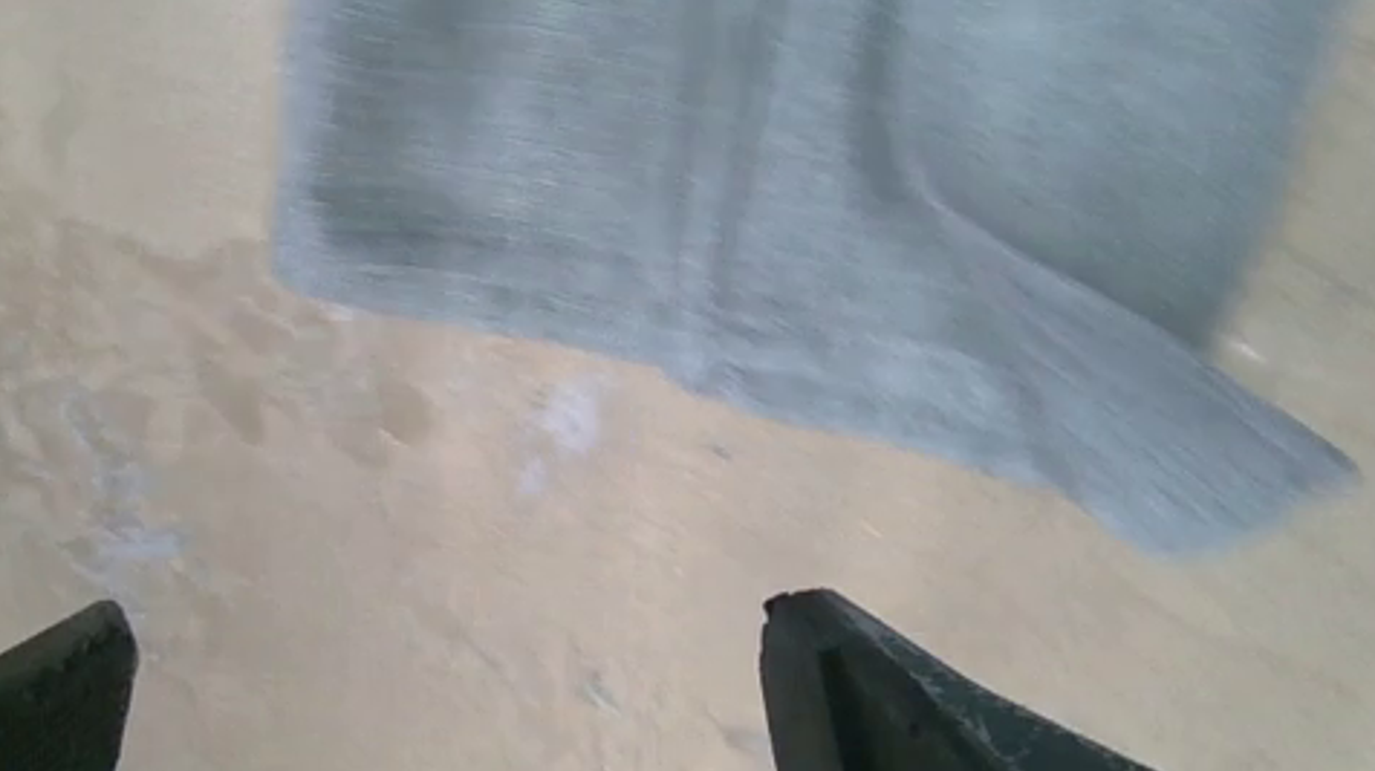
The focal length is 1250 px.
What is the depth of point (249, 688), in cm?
31.4
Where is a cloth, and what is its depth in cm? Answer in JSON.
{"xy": [816, 4], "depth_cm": 20.1}
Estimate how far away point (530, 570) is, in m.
0.273
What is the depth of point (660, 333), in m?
0.238
